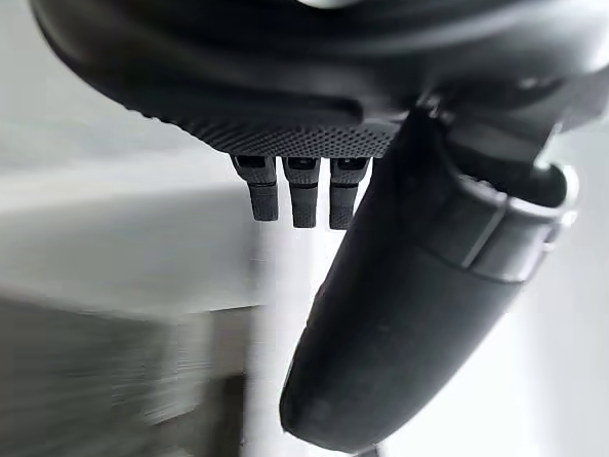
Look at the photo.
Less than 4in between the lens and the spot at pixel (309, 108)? Yes
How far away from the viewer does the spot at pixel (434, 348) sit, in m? 0.05
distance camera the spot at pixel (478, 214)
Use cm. 4
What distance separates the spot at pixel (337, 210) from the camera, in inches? 6
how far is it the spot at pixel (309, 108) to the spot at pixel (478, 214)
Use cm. 3
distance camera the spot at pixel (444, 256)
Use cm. 5
